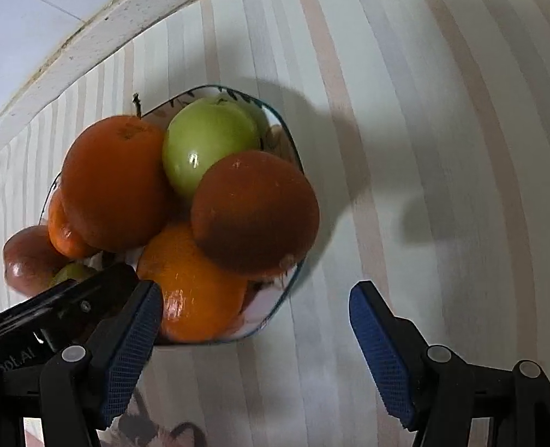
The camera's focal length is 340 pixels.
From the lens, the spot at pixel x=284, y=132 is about 7 inches away.
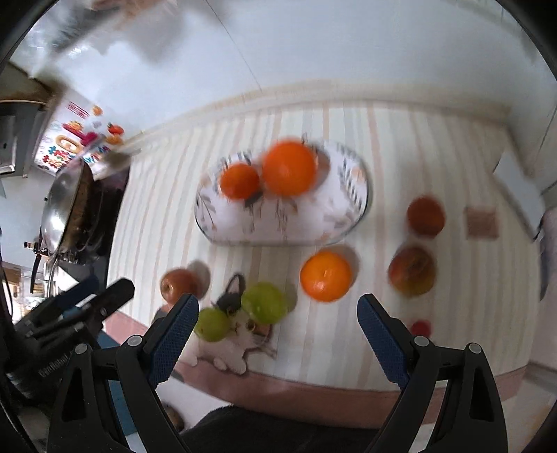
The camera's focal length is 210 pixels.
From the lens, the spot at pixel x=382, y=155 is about 12 inches away.
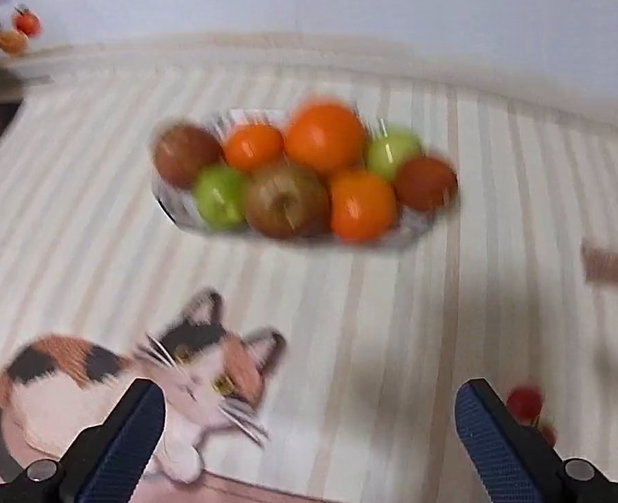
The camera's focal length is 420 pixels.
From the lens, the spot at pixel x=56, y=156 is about 18 inches away.
